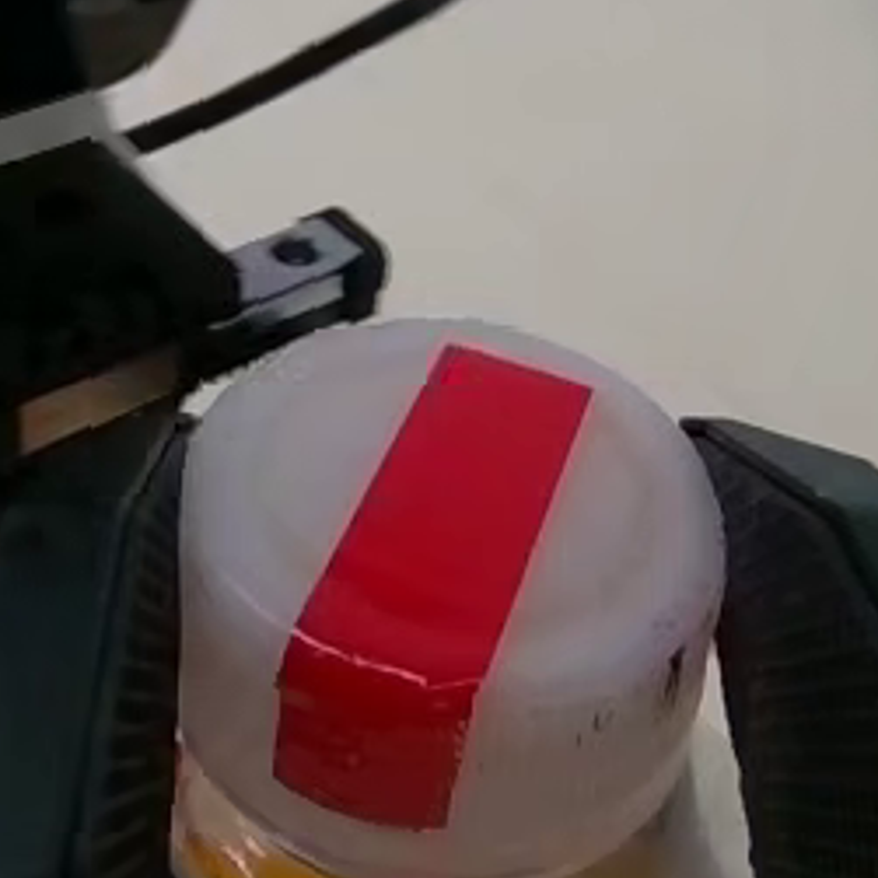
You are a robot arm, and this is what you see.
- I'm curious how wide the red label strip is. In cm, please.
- approximately 1.1 cm
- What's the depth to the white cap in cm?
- approximately 8.8 cm
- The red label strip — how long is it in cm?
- approximately 3.4 cm
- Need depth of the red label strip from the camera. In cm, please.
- approximately 8.4 cm
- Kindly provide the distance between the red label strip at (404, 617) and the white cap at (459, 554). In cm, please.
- approximately 0.6 cm
